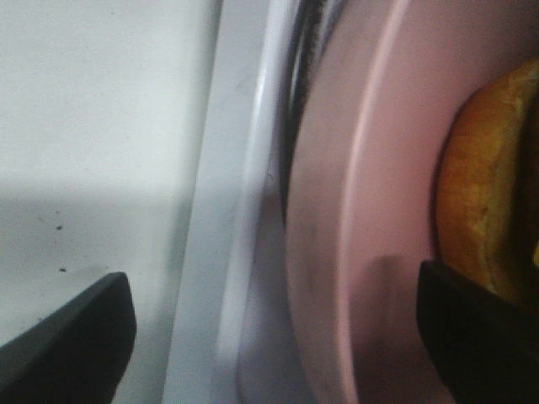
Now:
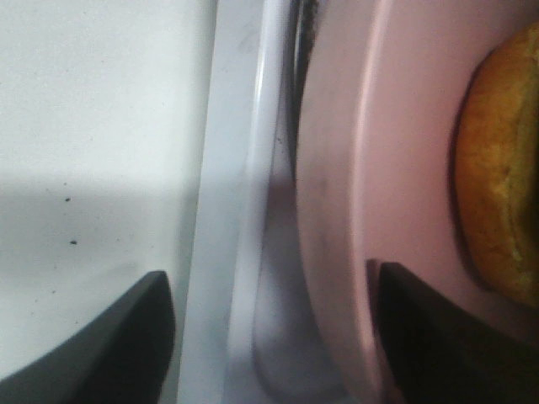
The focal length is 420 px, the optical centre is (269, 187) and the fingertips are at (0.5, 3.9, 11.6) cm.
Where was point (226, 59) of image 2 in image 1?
[224, 97]
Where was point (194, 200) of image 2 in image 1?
[188, 213]
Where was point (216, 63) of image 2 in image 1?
[214, 97]
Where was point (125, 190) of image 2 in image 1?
[117, 201]
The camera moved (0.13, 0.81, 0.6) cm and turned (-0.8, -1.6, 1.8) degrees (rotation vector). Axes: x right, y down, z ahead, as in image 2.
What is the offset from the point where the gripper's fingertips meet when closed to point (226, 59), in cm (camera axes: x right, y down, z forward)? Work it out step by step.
Match in image 1: (224, 97)
Lens distortion: small
With the camera's turn undone = (224, 97) rotated by (0.8, 1.6, -1.8) degrees = (233, 92)
Disparity in y = 92 - 59 = 33 px
Pixels from centre = 92 - 187 = -95 px
Depth = (focal length * move down - pixels from centre * move ahead) / disparity = (420 * 0.81 - (-95) * 0.6) / 33 = (340.2 - (-57)) / 33 = 397.2 / 33 = 12.0 cm
Right of the camera = (x - centre x) * depth / focal length = (226 - 269) * 12.0 / 420 = -1.2 cm
Down from the camera = (y - centre y) * depth / focal length = (59 - 187) * 12.0 / 420 = -3.7 cm
From the fingertips = (right, down, depth) - fingertips = (-1.2, -3.7, 12.0) - (0.5, 3.9, 11.6) = (-1.7, -7.6, 0.4) cm
If I closed now, would that point be between the fingertips? no
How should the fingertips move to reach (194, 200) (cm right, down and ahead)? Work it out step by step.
Match in image 1: (188, 213)
Lens distortion: small
With the camera's turn undone = (188, 213) rotated by (0.8, 1.6, -1.8) degrees = (201, 209)
Disparity in y = 209 - 200 = 9 px, too small to triangulate
Depth ≈ 15.3 cm
Right of the camera = (x - centre x) * depth / focal length = (194 - 269) * 15.3 / 420 = -2.7 cm
Down from the camera = (y - centre y) * depth / focal length = (200 - 187) * 15.3 / 420 = 0.5 cm
From the fingertips = (right, down, depth) - fingertips = (-2.7, 0.5, 15.3) - (0.5, 3.9, 11.6) = (-3.2, -3.4, 3.7) cm
If I closed now, would that point be between the fingertips? no
